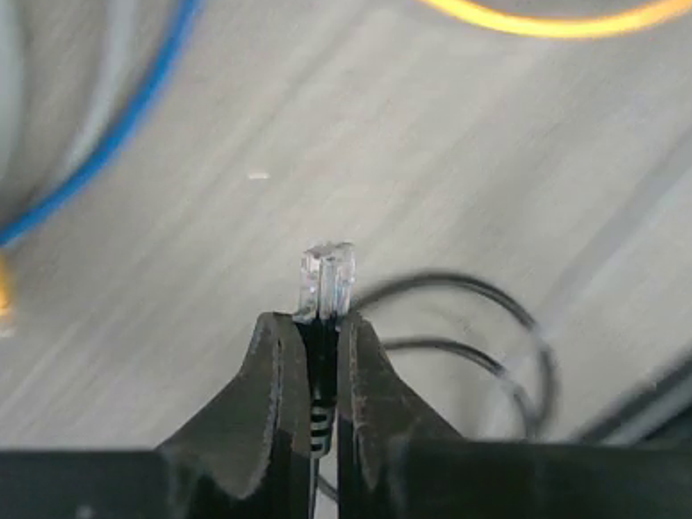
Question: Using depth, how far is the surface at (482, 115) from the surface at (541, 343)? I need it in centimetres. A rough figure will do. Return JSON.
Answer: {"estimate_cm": 12}

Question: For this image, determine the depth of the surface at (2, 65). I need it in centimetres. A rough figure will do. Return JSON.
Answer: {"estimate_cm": 25}

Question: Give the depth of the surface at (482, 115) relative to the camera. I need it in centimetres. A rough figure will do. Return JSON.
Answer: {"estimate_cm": 28}

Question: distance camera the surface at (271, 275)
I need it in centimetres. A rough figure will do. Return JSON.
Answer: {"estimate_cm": 31}

